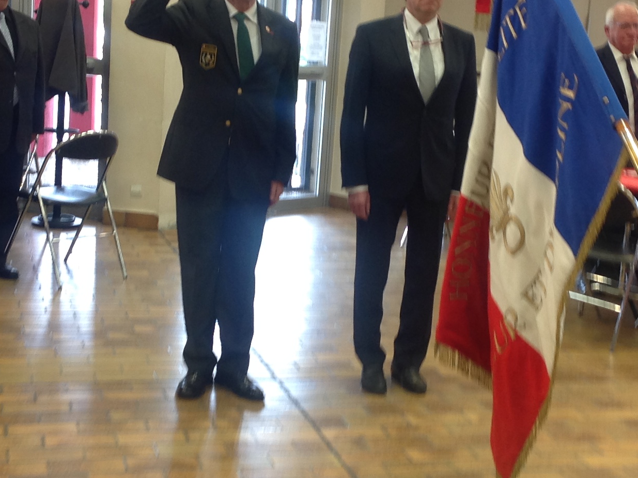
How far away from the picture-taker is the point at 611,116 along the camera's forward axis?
2.01 m

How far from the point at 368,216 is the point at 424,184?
27 cm

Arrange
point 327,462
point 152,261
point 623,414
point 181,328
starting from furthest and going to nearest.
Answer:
1. point 152,261
2. point 181,328
3. point 623,414
4. point 327,462

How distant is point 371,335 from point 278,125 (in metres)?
0.99

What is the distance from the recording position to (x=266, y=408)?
13.8 feet

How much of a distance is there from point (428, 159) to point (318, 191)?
4808 mm

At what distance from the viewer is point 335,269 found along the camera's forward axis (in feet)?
22.2

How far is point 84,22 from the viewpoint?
7.79 metres

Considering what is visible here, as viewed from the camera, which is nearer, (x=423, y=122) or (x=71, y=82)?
(x=423, y=122)

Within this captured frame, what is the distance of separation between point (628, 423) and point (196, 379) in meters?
1.78

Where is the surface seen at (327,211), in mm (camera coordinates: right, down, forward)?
(69, -229, 8841)

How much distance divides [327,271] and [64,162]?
284 centimetres

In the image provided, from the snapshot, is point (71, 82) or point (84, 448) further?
point (71, 82)

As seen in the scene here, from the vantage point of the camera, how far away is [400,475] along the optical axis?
3656 millimetres

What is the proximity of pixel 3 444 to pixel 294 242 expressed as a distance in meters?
3.94

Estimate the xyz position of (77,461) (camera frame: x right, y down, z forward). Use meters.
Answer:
(-0.82, 0.76, 3.63)

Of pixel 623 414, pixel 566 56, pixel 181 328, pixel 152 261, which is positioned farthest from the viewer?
pixel 152 261

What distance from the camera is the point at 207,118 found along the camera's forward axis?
3981 mm

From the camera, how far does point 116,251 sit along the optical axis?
22.5 feet

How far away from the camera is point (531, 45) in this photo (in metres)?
2.32

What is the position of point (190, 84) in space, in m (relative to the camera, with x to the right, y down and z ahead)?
(-0.49, -0.59, 4.02)

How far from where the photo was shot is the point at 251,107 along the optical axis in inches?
158

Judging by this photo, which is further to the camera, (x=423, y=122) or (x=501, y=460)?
(x=423, y=122)
